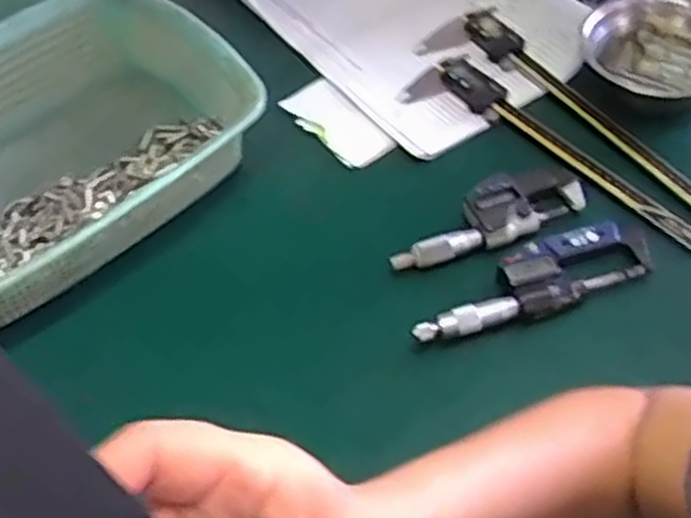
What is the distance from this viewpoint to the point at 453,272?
0.573 meters

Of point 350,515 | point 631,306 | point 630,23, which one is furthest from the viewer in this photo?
point 630,23

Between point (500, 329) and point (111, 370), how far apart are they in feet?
0.860

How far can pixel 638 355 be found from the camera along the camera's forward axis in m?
0.543

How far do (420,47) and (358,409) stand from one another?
351 mm

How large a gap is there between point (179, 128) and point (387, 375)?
273mm

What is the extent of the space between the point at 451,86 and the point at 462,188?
4.39 inches

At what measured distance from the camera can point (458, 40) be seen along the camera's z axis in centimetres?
73.9

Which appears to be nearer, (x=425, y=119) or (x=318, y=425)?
(x=318, y=425)

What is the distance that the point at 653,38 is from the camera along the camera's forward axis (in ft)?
2.248

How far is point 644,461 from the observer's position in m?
0.371

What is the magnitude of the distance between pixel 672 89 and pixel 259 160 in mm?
340

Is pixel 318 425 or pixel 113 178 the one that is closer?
pixel 318 425

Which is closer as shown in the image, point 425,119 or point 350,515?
point 350,515

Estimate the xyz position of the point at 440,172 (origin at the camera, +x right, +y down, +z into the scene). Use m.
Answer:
(0.075, -0.068, 0.648)

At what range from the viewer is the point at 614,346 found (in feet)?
1.788

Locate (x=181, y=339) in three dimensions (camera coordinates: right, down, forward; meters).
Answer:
(-0.110, 0.054, 0.562)

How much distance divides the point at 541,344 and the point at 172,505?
1.145 ft

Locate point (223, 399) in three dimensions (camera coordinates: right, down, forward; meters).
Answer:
(-0.083, 0.096, 0.567)

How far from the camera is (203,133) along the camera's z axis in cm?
66.0

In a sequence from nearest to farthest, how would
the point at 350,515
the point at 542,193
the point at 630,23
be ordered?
1. the point at 350,515
2. the point at 542,193
3. the point at 630,23

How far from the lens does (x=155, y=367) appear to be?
0.564m

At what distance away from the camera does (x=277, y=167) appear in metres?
0.661
